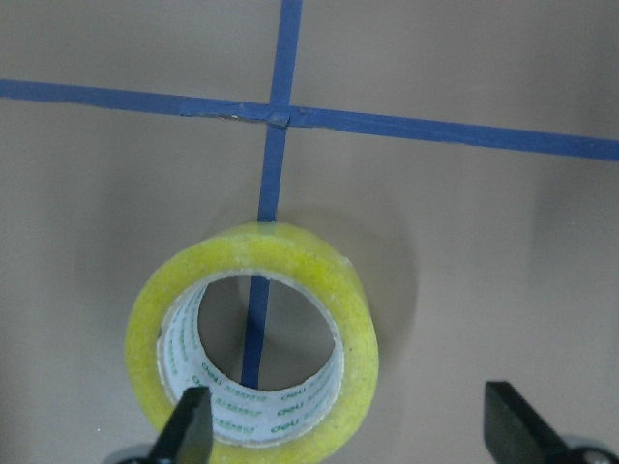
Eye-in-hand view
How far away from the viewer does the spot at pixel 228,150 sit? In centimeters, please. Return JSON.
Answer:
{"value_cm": 23.7}
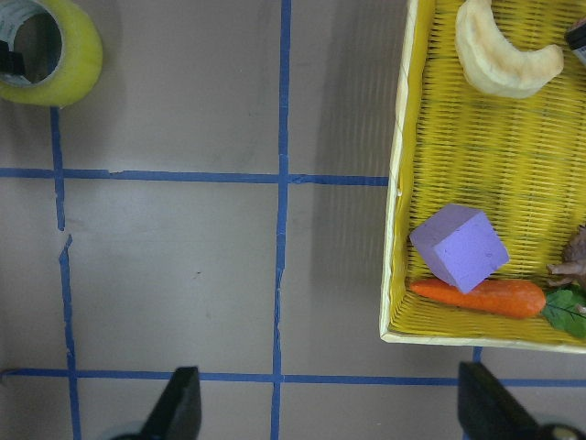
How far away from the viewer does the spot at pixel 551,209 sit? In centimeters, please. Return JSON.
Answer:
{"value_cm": 47.3}
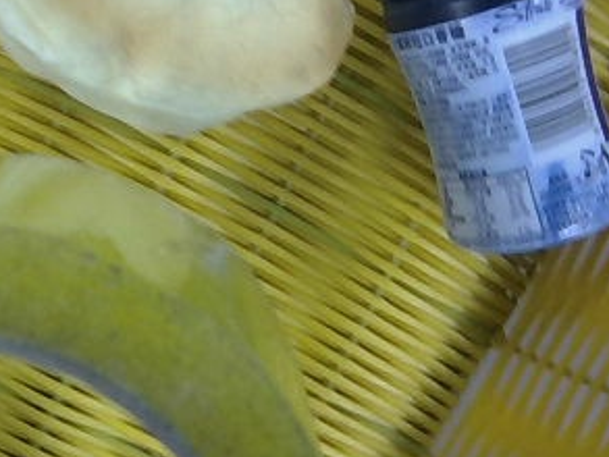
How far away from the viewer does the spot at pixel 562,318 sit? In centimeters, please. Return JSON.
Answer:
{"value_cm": 29.4}
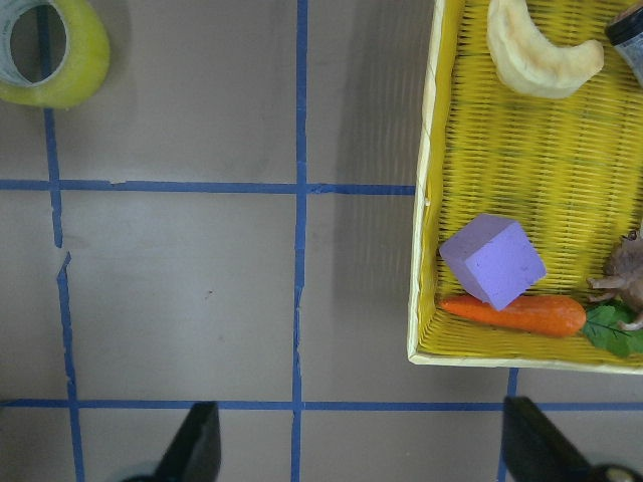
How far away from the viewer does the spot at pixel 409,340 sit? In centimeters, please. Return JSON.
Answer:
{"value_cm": 43.5}
